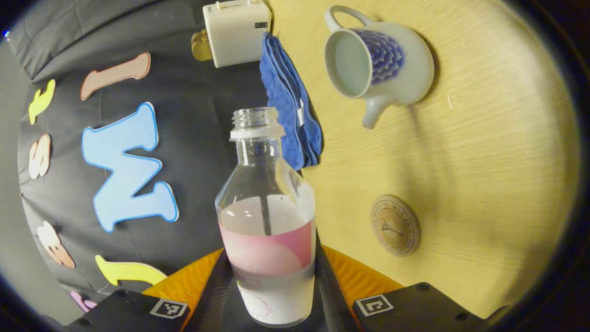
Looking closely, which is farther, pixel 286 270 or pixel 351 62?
pixel 351 62

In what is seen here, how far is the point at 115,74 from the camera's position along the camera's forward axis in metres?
0.449

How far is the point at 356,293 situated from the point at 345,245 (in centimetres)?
38.1

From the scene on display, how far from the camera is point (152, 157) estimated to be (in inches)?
18.82

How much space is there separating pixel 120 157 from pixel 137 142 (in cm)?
8.1

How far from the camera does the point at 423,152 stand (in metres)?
0.184

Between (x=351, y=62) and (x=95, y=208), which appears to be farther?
(x=95, y=208)

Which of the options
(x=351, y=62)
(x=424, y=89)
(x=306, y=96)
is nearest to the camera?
(x=424, y=89)

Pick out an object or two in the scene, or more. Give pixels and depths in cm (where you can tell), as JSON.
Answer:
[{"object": "clear water bottle", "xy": [266, 216]}, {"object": "towel", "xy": [289, 99], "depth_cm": 43.9}, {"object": "round wooden coaster", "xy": [395, 224], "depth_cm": 24.9}]

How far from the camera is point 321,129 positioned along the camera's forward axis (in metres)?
0.394

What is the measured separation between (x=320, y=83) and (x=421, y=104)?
21.5cm

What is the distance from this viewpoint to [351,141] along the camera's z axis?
313 millimetres

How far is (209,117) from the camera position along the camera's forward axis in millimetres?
527

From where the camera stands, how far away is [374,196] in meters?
0.289

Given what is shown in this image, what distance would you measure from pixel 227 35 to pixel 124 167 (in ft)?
1.674

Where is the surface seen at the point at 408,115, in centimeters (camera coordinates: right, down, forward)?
(12.1, -5.7, 18.9)

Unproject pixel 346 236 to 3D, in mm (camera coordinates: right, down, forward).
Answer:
(114, 172, 414)

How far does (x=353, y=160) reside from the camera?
1.060 feet
